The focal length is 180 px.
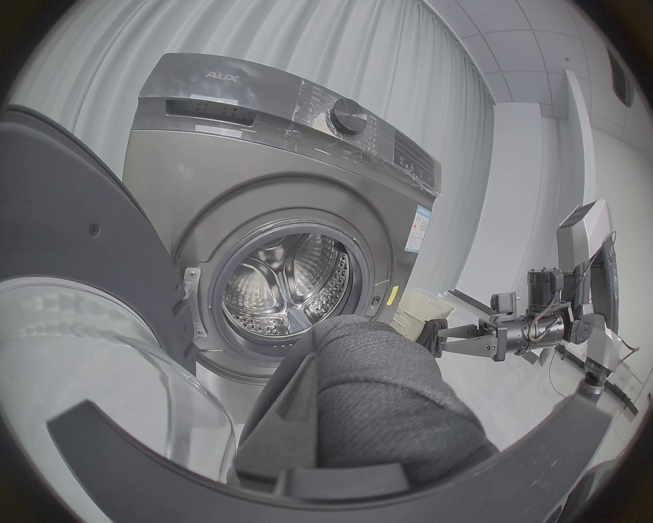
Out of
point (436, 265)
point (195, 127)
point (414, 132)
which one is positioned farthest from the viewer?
point (436, 265)

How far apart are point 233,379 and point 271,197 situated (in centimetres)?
38.2

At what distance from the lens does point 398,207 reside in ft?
1.136

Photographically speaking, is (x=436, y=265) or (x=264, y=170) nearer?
(x=264, y=170)

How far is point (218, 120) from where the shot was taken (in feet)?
0.544

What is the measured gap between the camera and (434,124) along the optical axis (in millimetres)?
978

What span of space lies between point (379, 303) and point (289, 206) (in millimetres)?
328

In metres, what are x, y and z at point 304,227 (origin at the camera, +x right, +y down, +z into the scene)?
(-0.035, -0.053, 0.279)

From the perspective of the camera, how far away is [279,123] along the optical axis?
0.196 metres

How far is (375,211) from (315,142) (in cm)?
16.9

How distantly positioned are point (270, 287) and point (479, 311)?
248.7cm

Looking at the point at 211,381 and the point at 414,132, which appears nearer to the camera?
the point at 211,381

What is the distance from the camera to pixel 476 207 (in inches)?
65.29

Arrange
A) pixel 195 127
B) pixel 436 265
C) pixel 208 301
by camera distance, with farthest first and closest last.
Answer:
1. pixel 436 265
2. pixel 208 301
3. pixel 195 127

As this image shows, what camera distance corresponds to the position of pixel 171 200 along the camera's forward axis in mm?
178

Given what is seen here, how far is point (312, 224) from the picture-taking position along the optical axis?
0.933 feet

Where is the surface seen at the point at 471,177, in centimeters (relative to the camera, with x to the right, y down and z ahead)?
(153.7, -87.5, 142.3)

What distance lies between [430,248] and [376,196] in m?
1.445

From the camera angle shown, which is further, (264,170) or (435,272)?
(435,272)

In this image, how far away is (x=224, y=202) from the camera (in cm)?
21.7

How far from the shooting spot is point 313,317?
52.4cm

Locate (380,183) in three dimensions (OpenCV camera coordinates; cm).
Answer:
(10.0, -14.3, 30.3)

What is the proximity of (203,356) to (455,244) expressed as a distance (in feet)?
7.240
